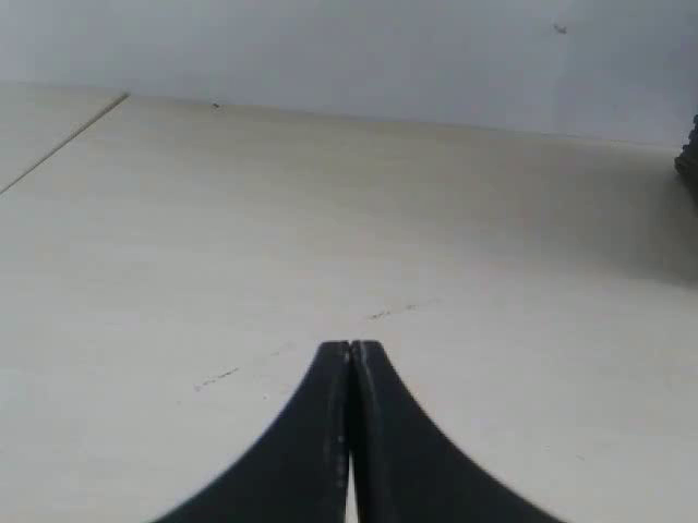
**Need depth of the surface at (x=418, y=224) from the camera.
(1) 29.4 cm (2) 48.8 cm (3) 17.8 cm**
2

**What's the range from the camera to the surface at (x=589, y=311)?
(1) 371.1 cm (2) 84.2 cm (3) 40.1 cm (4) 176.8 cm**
3

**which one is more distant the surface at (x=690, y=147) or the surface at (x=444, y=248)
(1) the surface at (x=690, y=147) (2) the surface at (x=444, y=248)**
1

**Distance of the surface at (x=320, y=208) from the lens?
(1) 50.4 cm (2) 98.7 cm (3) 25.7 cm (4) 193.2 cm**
1

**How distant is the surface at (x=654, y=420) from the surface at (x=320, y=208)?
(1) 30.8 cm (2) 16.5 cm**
1

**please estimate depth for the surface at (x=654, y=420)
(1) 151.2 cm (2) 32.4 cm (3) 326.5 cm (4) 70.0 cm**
2

